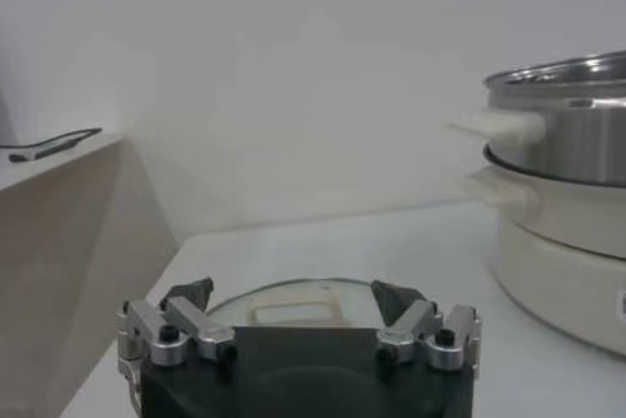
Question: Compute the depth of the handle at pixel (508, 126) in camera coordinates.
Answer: about 340 mm

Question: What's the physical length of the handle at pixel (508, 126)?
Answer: about 81 mm

